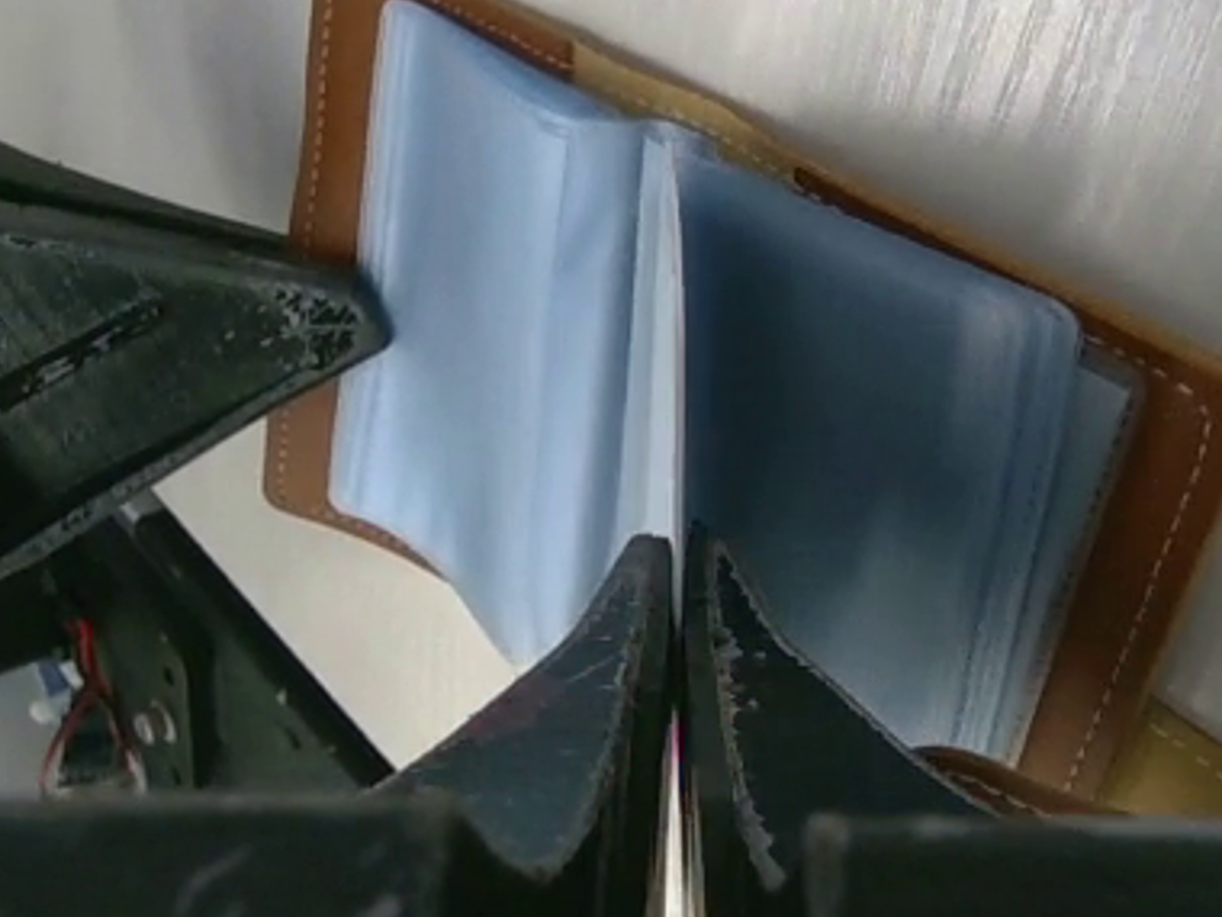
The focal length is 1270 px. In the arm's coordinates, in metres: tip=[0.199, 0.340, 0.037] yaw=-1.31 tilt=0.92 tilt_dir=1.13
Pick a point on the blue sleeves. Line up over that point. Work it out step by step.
Blue sleeves: pixel (493, 342)
Going straight down, the gripper lands at: (764, 523)
Gap right in the image ≈ -0.056 m
Gap up in the image ≈ 0.012 m
Image right, in the arm's axes = (cos(yaw), sin(yaw)) = (cos(-1.31), sin(-1.31)) = (0.258, -0.966)
Image up, in the arm's axes = (-sin(yaw), cos(yaw)) = (0.966, 0.258)
Move = gap right * image right + gap up * image up = -0.056 * (0.258, -0.966) + 0.012 * (0.966, 0.258) = (-0.003, 0.057) m
New position = tip + move = (0.199, 0.340) + (-0.003, 0.057) = (0.196, 0.397) m
Distance to move = sqrt((-0.003)^2 + 0.057^2) = 0.057 m
Already lined up (within 0.02 m)? 0.057 >= 0.02, so no
